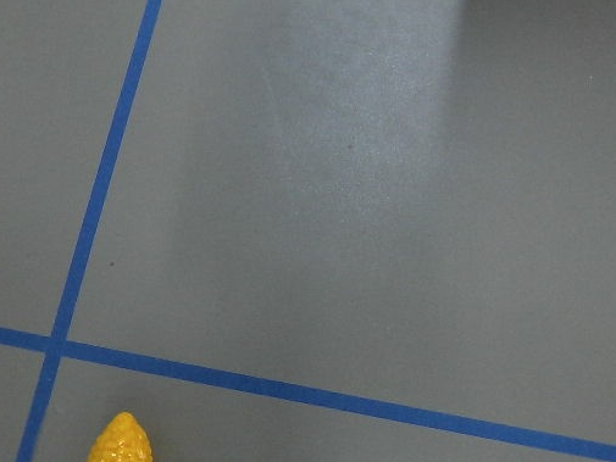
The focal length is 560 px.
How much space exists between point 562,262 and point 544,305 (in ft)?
0.10

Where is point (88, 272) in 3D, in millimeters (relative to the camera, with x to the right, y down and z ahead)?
(-141, 27, 358)

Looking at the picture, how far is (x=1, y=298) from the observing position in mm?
353

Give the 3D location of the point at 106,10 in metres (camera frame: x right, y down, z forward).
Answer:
(-0.142, -0.156, 0.400)

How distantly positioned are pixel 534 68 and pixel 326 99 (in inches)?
5.79

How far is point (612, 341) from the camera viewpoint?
1.165 feet

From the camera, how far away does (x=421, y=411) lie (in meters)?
0.34

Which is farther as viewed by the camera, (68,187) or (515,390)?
(68,187)

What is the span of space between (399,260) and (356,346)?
6.2 centimetres

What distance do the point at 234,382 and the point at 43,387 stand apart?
0.12 metres

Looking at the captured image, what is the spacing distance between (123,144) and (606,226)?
1.064 feet

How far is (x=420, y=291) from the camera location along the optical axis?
360mm

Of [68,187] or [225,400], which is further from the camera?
[68,187]

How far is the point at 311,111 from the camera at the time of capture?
38.6 centimetres

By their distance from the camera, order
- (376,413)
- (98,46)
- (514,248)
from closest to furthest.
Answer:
1. (376,413)
2. (514,248)
3. (98,46)

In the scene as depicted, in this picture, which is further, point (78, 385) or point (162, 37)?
point (162, 37)

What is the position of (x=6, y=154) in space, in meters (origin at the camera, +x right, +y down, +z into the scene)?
(-0.201, -0.051, 0.375)

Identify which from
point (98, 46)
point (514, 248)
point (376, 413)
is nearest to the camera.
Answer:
point (376, 413)

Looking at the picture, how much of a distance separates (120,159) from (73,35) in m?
0.10

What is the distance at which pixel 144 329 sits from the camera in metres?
0.35

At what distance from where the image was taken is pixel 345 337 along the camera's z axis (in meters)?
0.35

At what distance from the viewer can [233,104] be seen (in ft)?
1.27

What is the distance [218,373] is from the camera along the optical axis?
34.6 cm
